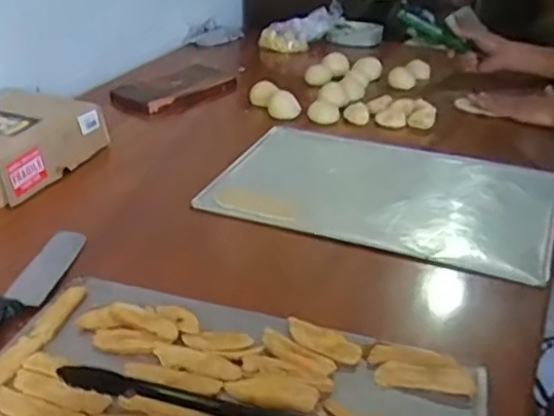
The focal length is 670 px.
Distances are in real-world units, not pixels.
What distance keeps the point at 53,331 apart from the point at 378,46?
4.447 feet

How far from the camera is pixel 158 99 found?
1290mm

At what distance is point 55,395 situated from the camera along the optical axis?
59.0 cm

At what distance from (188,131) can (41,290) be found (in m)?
0.564

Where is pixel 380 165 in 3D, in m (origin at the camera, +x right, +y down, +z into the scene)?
(0.154, -0.065, 1.068)

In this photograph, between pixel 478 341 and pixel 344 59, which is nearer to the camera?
pixel 478 341

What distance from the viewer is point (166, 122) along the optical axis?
125.1 cm

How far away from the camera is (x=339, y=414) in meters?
0.604

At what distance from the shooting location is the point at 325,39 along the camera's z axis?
1737 mm

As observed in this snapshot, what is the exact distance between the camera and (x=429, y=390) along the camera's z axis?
2.081 ft

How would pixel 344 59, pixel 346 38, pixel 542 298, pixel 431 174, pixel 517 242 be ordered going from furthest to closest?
pixel 346 38
pixel 344 59
pixel 431 174
pixel 517 242
pixel 542 298

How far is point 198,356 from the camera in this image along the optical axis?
25.39 inches

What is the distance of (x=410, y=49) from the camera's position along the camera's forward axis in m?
1.693

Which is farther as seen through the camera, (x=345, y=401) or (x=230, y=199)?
(x=230, y=199)

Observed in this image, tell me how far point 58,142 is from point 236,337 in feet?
1.605

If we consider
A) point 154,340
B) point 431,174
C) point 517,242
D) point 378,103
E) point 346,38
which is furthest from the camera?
point 346,38

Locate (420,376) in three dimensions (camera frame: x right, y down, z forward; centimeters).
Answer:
(12.8, 15.5, 64.4)

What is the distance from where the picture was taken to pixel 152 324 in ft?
2.224

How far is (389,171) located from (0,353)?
25.52 inches

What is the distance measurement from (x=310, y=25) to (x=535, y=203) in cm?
86.7

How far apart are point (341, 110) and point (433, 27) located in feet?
1.143

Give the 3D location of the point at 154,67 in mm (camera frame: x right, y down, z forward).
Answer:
(-313, -359, 1683)

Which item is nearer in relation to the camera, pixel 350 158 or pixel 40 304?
pixel 40 304
